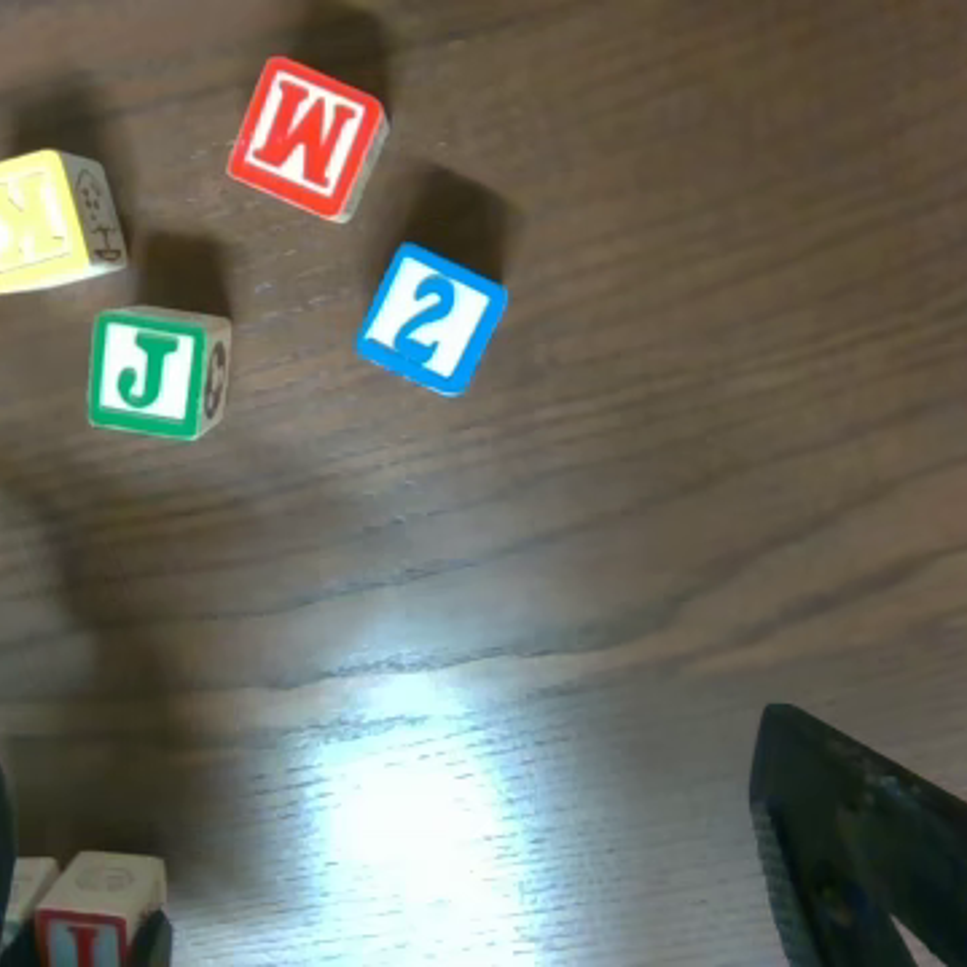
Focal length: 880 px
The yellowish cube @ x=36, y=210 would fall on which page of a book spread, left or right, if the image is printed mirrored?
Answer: Right
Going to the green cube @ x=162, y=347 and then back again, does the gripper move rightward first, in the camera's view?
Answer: No
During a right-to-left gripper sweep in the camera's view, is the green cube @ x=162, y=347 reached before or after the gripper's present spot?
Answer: After
